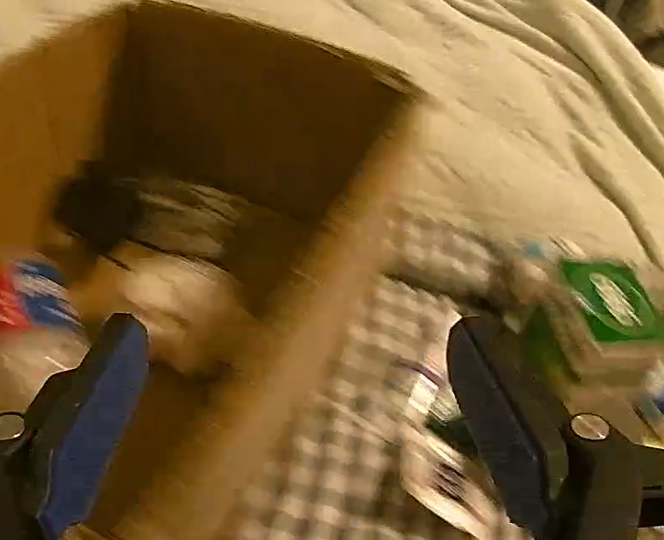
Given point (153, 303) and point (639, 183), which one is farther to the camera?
point (639, 183)

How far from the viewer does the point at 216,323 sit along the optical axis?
313 millimetres

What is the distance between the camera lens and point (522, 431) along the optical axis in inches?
3.21

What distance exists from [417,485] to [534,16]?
66.3 cm

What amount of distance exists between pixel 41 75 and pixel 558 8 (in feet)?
2.199

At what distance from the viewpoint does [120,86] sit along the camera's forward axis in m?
0.330

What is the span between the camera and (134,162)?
0.372m

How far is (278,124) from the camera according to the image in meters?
0.336

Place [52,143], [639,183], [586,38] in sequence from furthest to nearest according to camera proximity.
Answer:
[586,38], [639,183], [52,143]

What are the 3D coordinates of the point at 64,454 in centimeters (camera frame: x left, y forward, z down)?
(4.2, 7.3, 3.2)

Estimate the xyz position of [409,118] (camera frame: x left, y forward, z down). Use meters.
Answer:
(-0.040, 0.257, -0.076)

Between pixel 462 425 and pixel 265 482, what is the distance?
0.430 feet

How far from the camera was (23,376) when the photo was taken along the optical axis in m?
0.232

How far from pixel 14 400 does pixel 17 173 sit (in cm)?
14.3

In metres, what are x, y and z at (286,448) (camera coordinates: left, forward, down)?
(0.024, 0.278, 0.100)

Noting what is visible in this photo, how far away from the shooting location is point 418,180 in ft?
1.381

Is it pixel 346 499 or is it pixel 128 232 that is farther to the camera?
pixel 128 232

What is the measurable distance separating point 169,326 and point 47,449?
9.27 inches

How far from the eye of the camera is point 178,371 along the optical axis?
0.981ft

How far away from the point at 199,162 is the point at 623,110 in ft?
1.651

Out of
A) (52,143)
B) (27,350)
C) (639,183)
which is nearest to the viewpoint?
(27,350)

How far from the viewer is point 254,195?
1.244ft

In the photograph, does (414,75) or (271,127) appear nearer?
(271,127)
